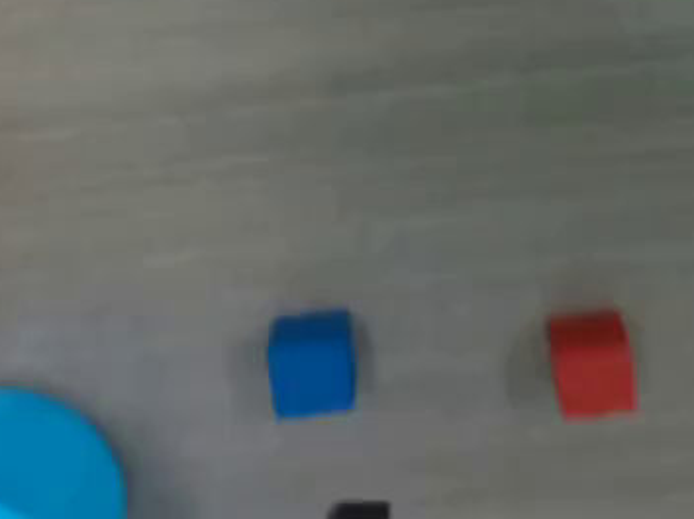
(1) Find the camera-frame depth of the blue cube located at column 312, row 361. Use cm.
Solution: 38.8
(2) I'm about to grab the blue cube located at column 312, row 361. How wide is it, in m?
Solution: 0.027
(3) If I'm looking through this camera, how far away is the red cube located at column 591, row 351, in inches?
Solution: 15.5
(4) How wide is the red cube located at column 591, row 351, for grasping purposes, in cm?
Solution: 2.6
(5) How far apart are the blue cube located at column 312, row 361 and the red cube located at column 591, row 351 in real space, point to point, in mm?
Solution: 91
